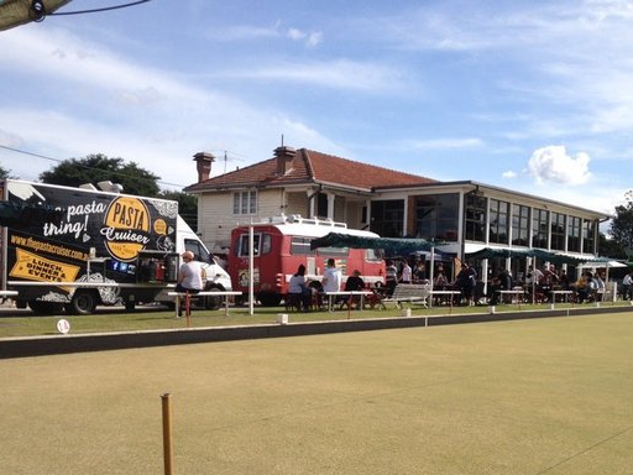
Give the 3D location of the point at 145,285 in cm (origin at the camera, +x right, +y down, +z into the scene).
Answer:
(-404, 112, 1630)

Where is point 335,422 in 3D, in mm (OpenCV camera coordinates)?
(163, 1578, 5902)

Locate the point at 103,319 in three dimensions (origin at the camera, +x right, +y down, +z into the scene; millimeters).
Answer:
(-4068, 1568, 13195)

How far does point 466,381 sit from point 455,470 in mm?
3672

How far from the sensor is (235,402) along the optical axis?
659 centimetres

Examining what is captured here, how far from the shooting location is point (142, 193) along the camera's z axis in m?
57.5

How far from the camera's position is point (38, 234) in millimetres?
14471

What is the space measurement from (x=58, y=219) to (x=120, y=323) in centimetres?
369

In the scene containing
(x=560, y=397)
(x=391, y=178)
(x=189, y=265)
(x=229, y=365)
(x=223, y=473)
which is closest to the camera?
(x=223, y=473)

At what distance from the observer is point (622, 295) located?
1473 inches

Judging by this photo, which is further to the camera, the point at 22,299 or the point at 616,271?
the point at 616,271

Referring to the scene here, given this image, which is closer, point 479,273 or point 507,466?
point 507,466

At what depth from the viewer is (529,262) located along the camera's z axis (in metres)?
38.5

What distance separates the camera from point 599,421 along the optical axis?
6246 mm

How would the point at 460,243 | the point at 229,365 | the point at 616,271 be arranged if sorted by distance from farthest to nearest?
the point at 616,271 > the point at 460,243 > the point at 229,365

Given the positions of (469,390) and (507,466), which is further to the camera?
(469,390)

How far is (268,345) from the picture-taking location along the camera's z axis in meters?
11.5

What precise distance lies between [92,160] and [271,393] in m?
52.2

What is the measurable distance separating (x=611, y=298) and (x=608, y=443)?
31.6 metres

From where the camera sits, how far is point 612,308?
89.3 ft

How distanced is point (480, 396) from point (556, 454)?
2170 mm

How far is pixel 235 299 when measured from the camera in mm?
21176

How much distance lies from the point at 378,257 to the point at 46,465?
67.1 ft
